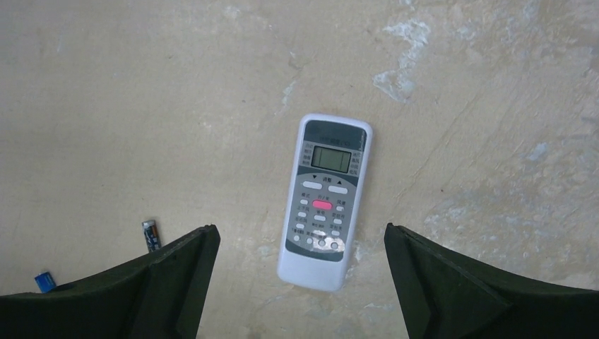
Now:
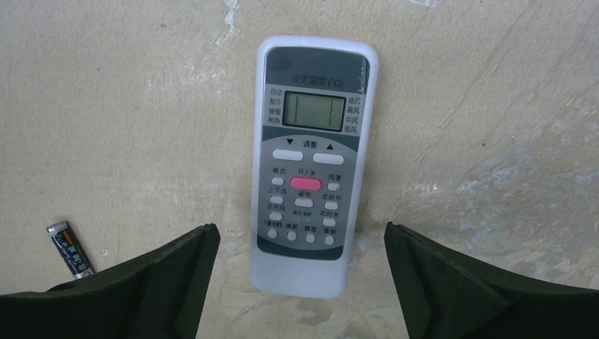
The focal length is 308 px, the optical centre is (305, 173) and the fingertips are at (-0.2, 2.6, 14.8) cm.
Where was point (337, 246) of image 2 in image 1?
[339, 251]
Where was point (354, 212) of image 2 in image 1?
[352, 228]
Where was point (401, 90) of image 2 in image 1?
[387, 151]
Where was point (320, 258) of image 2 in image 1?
[327, 259]
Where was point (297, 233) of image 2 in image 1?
[313, 239]
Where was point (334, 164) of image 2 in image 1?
[341, 194]
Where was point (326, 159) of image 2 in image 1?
[336, 190]
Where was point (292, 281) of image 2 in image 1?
[307, 275]
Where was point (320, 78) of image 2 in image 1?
[336, 140]
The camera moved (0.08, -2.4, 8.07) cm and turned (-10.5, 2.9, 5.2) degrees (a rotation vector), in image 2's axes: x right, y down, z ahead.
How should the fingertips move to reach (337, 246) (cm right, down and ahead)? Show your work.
Same point in image 1: (339, 251)
Lens distortion: small
With the camera's turn undone = (339, 251) rotated by (10.5, -2.9, -5.2) degrees = (327, 190)
Parallax in y = 190 - 246 = -56 px
Pixels from centre = 190 - 173 = 17 px
Depth = (focal length × move down - pixels from centre × move ahead) / parallax = (308 × (-2.4) - 17 × 8.07) / (-56) = (-739.2 - 137.19) / (-56) = -876.39 / (-56) = 15.6 cm
Right of the camera = (x - centre x) × depth / focal length = (337 - 305) × 15.6 / 308 = 1.6 cm
Down from the camera = (y - centre y) × depth / focal length = (246 - 173) × 15.6 / 308 = 3.7 cm
Offset = (right, down, depth) - fingertips = (1.6, 3.7, 15.6) - (-0.2, 2.6, 14.8) = (1.8, 1.1, 0.8) cm
Between the fingers? maybe
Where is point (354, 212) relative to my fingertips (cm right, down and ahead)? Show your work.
Same point in image 1: (352, 228)
Lens distortion: small
With the camera's turn undone = (352, 228) rotated by (10.5, -2.9, -5.2) degrees = (338, 167)
Parallax in y = 167 - 212 = -45 px
Pixels from centre = 167 - 173 = -6 px
Depth = (focal length × move down - pixels from centre × move ahead) / parallax = (308 × (-2.4) - (-6) × 8.07) / (-45) = (-739.2 - (-48.42)) / (-45) = -690.78 / (-45) = 15.4 cm
Right of the camera = (x - centre x) × depth / focal length = (354 - 305) × 15.4 / 308 = 2.5 cm
Down from the camera = (y - centre y) × depth / focal length = (212 - 173) × 15.4 / 308 = 2.0 cm
Offset = (right, down, depth) - fingertips = (2.5, 2.0, 15.4) - (-0.2, 2.6, 14.8) = (2.7, -0.6, 0.6) cm
Between the fingers? maybe
